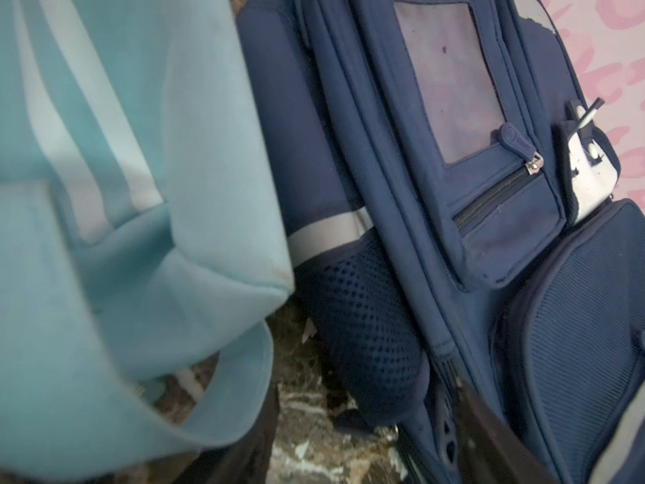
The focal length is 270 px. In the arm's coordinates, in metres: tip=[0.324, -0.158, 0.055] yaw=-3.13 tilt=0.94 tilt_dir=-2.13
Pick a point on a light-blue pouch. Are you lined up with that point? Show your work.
Light-blue pouch: at (111, 210)
Spot straight below the gripper: (360, 398)
Offset right in the image ≈ -0.076 m
Offset up in the image ≈ 0.052 m
Image right, in the arm's axes = (cos(yaw), sin(yaw)) = (cos(-3.13), sin(-3.13)) = (-1.000, -0.012)
Image up, in the arm's axes = (-sin(yaw), cos(yaw)) = (0.012, -1.000)
Move = offset right × image right + offset up × image up = -0.076 × (-1.000, -0.012) + 0.052 × (0.012, -1.000) = (0.077, -0.051) m
Target = tip + move = (0.324, -0.158) + (0.077, -0.051) = (0.401, -0.209) m
Distance to move = √(0.077² + (-0.051)²) = 0.092 m
Lined up (within 0.02 m)? 0.092 ≥ 0.02, so no
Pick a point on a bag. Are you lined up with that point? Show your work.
Bag: at (592, 313)
Spot straight below the gripper: (360, 398)
Offset right in the image ≈ 0.163 m
Offset up in the image ≈ 0.027 m
Image right, in the arm's axes = (cos(yaw), sin(yaw)) = (cos(-3.13), sin(-3.13)) = (-1.000, -0.012)
Image up, in the arm's axes = (-sin(yaw), cos(yaw)) = (0.012, -1.000)
Move = offset right × image right + offset up × image up = 0.163 × (-1.000, -0.012) + 0.027 × (0.012, -1.000) = (-0.163, -0.029) m
Target = tip + move = (0.324, -0.158) + (-0.163, -0.029) = (0.161, -0.187) m
Distance to move = √((-0.163)² + (-0.029)²) = 0.166 m
Lined up (within 0.02 m)? 0.166 ≥ 0.02, so no
